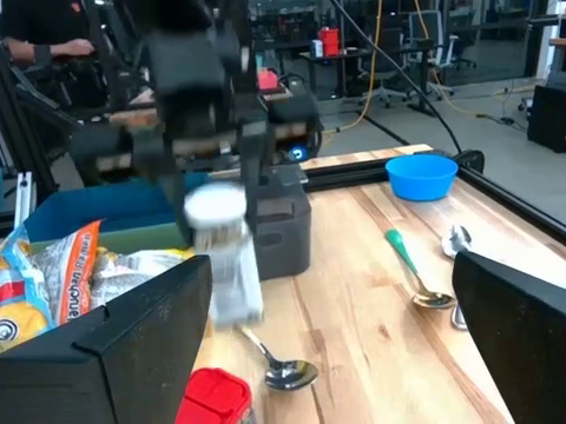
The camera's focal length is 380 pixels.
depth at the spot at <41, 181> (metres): 0.635
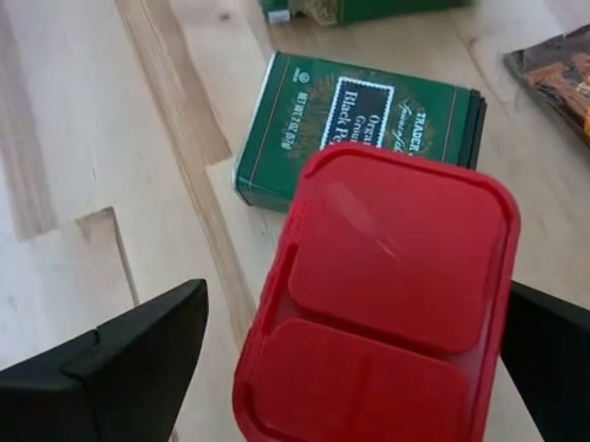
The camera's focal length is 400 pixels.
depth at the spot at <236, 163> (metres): 0.146
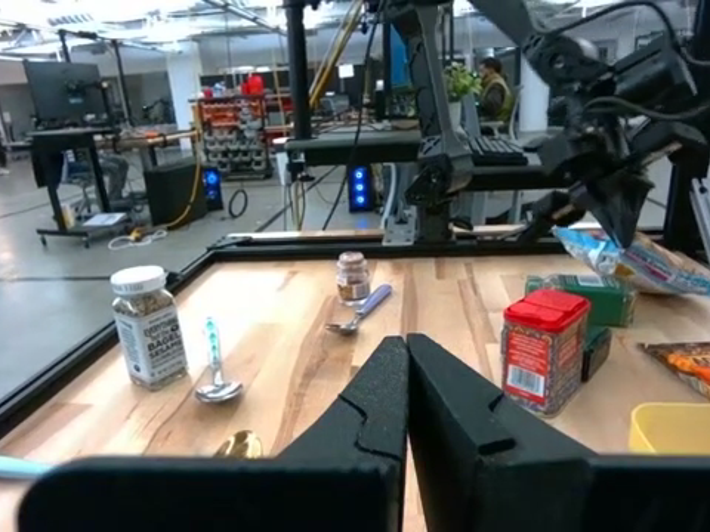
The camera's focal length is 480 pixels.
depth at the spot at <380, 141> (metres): 1.127
